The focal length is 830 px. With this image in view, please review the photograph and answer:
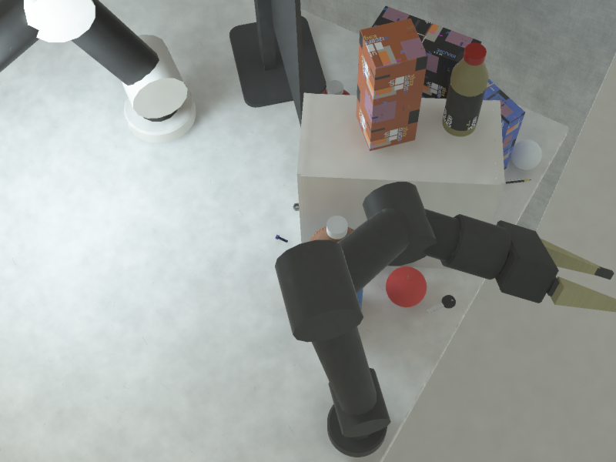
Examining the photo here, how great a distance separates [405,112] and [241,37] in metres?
0.655

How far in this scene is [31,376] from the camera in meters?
1.398

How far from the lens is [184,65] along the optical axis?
1720 mm

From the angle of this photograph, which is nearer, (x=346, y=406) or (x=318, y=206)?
(x=346, y=406)

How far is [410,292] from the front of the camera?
1392 mm

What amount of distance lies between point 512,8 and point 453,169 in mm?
621

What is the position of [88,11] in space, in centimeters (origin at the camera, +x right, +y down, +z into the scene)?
(-34.3, -34.3, 128.9)

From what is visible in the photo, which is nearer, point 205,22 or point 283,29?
point 283,29

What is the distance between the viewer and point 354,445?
4.242ft

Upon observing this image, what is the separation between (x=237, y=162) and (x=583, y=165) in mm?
1484

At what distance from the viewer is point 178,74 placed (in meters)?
1.521

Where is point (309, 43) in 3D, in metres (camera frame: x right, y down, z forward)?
(0.002, -0.392, 1.728)

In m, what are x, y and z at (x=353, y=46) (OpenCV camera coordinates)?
(0.095, -0.387, 1.734)

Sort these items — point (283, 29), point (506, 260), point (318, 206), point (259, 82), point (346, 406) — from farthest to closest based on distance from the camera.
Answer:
point (259, 82) > point (283, 29) > point (318, 206) > point (346, 406) > point (506, 260)

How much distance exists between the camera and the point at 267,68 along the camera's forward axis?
1691 millimetres

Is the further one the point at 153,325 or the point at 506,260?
the point at 153,325

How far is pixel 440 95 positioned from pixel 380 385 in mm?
543

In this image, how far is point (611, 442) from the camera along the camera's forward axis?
2.234m

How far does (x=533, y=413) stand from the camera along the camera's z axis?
2.278 meters

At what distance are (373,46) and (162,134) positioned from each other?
615mm

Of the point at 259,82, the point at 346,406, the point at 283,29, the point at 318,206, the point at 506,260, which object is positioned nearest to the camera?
the point at 506,260

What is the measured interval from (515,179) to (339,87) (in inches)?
14.88

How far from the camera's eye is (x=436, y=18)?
6.048 ft
